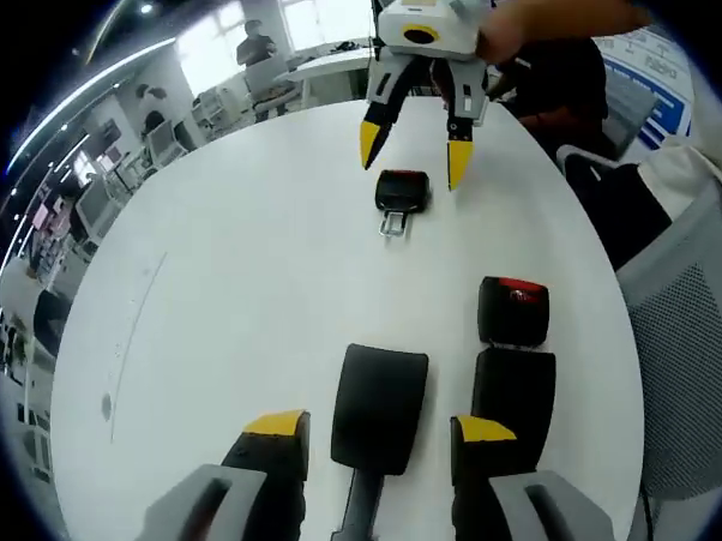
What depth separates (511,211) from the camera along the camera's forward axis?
23.9 cm

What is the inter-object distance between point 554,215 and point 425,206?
160 mm

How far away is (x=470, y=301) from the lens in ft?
0.618

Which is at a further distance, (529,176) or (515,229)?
(529,176)

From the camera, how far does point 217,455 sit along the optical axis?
0.458 feet

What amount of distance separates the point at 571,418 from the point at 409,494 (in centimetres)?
13.3

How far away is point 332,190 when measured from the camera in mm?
298

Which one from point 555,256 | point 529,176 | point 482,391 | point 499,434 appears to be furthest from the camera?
point 529,176

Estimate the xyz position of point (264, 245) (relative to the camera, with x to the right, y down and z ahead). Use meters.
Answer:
(-0.105, -0.029, 0.262)

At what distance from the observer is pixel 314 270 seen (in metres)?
0.230

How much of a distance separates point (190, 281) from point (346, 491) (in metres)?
0.272

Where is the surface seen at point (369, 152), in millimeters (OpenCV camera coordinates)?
(8, -118, 236)

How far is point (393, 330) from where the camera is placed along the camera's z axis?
0.185m

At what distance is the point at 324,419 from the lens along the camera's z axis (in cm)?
15.4

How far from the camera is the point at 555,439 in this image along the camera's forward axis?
0.111m

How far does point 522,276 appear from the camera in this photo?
0.193 metres

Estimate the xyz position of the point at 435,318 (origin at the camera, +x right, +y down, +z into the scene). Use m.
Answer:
(0.057, 0.036, 0.185)

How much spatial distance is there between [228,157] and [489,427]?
0.588m

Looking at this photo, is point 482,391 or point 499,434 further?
point 482,391

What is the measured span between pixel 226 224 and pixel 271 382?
223 mm

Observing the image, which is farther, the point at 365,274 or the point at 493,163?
the point at 493,163

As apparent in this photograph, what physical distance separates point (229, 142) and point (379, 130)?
50.2 cm

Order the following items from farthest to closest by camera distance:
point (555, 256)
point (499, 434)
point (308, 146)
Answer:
point (308, 146), point (555, 256), point (499, 434)
